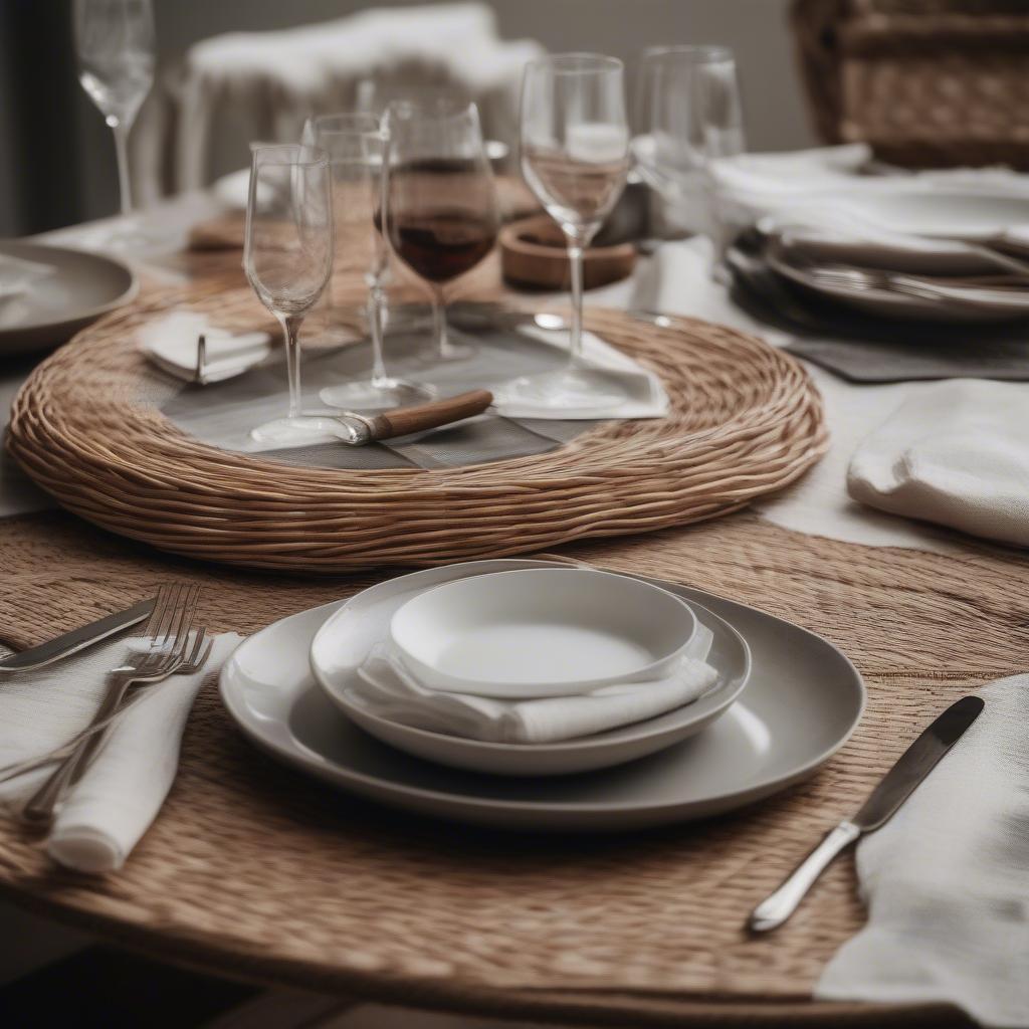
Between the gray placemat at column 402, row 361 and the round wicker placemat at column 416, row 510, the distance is 31 cm.
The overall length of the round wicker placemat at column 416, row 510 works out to 45 cm.
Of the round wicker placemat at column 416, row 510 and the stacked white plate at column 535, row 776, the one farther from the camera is the round wicker placemat.
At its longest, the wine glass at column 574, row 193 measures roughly 22 cm.
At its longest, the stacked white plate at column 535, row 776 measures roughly 28 cm.
